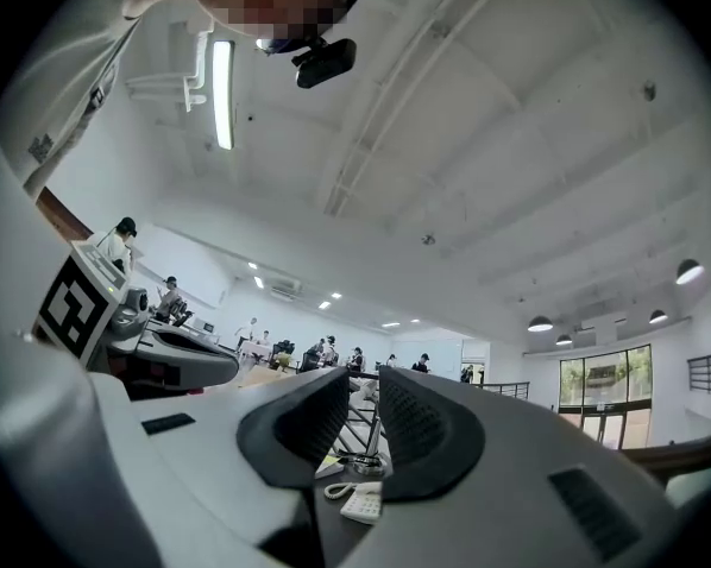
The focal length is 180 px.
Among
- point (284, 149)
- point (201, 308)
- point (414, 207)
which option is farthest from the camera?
point (201, 308)

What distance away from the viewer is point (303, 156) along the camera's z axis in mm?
2123

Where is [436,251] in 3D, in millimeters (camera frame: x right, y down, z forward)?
(1775, -713, 3640)

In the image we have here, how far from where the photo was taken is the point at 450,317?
3.738 meters

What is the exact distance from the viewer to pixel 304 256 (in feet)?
9.267

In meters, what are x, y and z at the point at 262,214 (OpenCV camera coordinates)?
(-1.568, -1.152, 2.698)

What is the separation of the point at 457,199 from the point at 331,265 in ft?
7.594

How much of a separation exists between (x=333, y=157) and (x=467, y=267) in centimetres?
375.8

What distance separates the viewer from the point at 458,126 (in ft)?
4.776

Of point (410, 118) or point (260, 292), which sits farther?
point (260, 292)

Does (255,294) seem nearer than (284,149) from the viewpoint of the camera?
No

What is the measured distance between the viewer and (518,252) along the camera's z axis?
9.427 feet

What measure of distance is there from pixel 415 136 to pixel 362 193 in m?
1.176

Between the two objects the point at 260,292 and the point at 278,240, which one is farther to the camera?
the point at 260,292

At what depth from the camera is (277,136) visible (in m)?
1.854

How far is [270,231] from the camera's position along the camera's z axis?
269.9 centimetres

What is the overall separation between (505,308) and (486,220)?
343.2 centimetres

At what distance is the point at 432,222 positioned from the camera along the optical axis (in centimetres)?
297.3

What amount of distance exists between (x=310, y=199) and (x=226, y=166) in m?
1.658

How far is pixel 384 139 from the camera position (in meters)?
1.812

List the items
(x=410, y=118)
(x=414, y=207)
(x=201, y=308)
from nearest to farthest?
(x=410, y=118)
(x=414, y=207)
(x=201, y=308)

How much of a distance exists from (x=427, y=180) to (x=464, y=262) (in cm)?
233.5

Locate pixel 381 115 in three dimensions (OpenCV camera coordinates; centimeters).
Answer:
(25.6, -181.3, 147.6)
